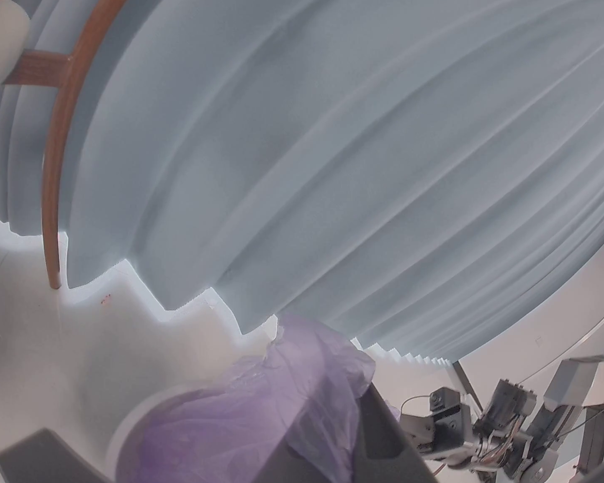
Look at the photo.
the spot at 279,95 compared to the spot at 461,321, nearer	the spot at 279,95
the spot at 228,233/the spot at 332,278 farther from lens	the spot at 332,278
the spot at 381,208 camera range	33.9cm
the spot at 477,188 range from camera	37.1cm
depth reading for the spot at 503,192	35.0cm
